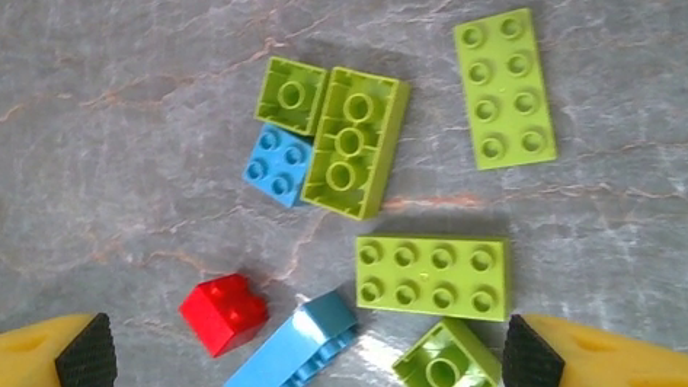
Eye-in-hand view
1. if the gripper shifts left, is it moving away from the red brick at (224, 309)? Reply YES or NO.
NO.
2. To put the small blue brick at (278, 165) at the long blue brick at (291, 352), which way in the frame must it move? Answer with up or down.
Down.
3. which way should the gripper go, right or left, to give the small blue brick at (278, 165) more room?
Right.
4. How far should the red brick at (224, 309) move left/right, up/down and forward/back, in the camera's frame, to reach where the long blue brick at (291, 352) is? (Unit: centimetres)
Right 3.3 cm, down 1.2 cm, back 2.5 cm.
